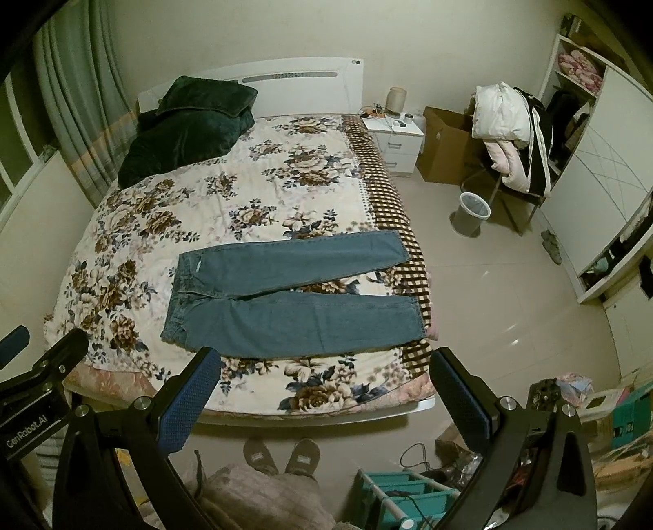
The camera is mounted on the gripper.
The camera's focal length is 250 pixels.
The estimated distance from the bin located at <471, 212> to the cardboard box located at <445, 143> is 65 centimeters.
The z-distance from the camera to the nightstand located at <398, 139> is 166 centimeters.
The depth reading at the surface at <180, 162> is 123 centimeters.
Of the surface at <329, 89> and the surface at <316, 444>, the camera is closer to the surface at <316, 444>.
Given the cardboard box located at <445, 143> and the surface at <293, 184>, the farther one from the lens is the cardboard box located at <445, 143>.
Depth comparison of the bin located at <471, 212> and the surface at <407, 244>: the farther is the bin located at <471, 212>.
